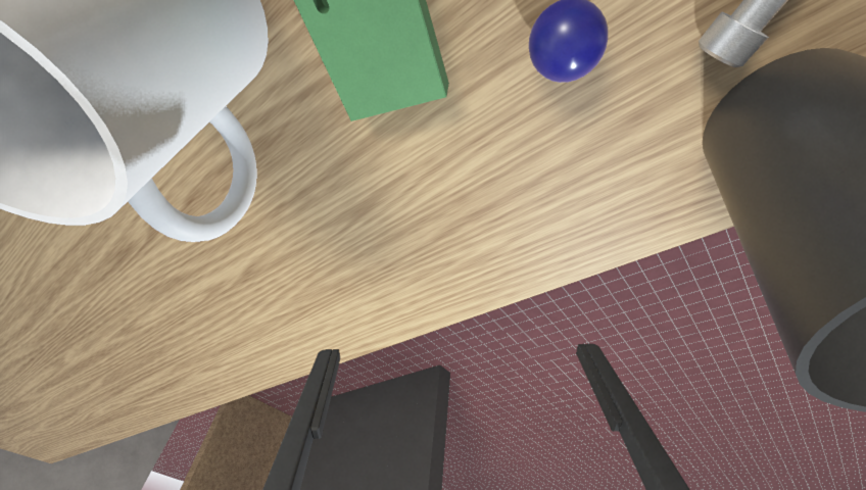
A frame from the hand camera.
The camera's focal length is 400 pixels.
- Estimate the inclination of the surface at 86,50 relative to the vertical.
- 0°
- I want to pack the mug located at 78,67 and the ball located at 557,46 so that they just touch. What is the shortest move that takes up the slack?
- 109 millimeters
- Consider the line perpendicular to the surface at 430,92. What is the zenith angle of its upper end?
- 0°
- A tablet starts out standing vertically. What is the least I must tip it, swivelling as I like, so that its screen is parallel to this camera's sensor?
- 45°
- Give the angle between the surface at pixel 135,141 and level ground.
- 90°
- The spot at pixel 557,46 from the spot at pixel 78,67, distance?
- 137 millimeters
